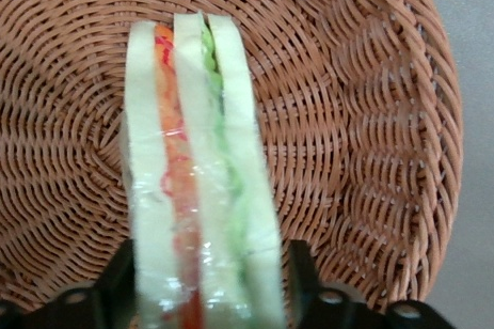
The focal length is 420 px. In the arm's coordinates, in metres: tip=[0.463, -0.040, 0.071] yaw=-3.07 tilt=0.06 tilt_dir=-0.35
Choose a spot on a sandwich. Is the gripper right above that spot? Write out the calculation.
Sandwich: at (194, 186)
Spot straight below the gripper: (217, 258)
Gap right in the image ≈ -0.004 m
Gap up in the image ≈ 0.035 m
Image right, in the arm's axes = (cos(yaw), sin(yaw)) = (cos(-3.07), sin(-3.07)) = (-0.997, -0.072)
Image up, in the arm's axes = (-sin(yaw), cos(yaw)) = (0.072, -0.997)
Move = gap right * image right + gap up * image up = -0.004 * (-0.997, -0.072) + 0.035 * (0.072, -0.997) = (0.007, -0.035) m
New position = tip + move = (0.463, -0.040) + (0.007, -0.035) = (0.470, -0.075) m
Length of the move = sqrt(0.007^2 + (-0.035)^2) = 0.036 m
Lined up (within 0.02 m)? 0.036 >= 0.02, so no
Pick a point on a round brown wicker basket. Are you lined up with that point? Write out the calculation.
Round brown wicker basket: at (21, 79)
Spot straight below the gripper: (217, 258)
Gap right in the image ≈ -0.107 m
Gap up in the image ≈ 0.071 m
Image right, in the arm's axes = (cos(yaw), sin(yaw)) = (cos(-3.07), sin(-3.07)) = (-0.997, -0.072)
Image up, in the arm's axes = (-sin(yaw), cos(yaw)) = (0.072, -0.997)
Move = gap right * image right + gap up * image up = -0.107 * (-0.997, -0.072) + 0.071 * (0.072, -0.997) = (0.112, -0.063) m
New position = tip + move = (0.463, -0.040) + (0.112, -0.063) = (0.575, -0.103) m
Length of the move = sqrt(0.112^2 + (-0.063)^2) = 0.129 m
Lined up (within 0.02 m)? 0.129 >= 0.02, so no
